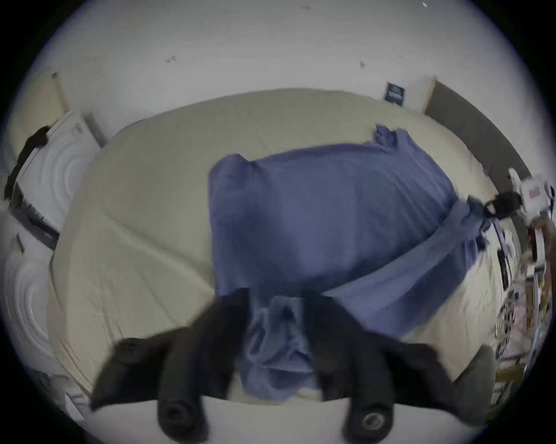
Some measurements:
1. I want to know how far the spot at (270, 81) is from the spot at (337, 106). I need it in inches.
About 15.3 inches.
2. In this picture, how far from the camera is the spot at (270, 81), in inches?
Around 24.3 inches.
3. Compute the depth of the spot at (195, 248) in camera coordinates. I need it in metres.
The depth is 0.216 metres.
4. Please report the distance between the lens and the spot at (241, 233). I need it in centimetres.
I'd estimate 21.4 centimetres.
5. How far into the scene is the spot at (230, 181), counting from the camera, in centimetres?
The camera is 24.2 centimetres from the spot at (230, 181).
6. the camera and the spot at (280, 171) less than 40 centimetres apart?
yes
